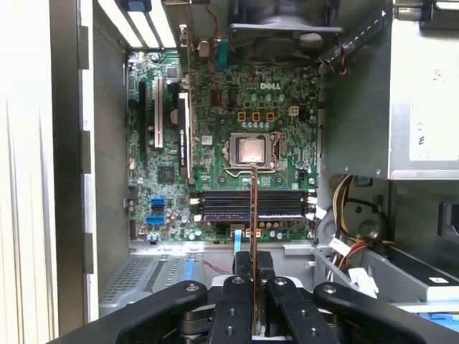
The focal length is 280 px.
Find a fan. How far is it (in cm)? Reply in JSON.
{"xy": [277, 32], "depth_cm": 23.5}
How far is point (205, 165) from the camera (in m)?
0.368
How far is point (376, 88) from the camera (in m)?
0.250
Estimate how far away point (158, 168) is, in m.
0.364
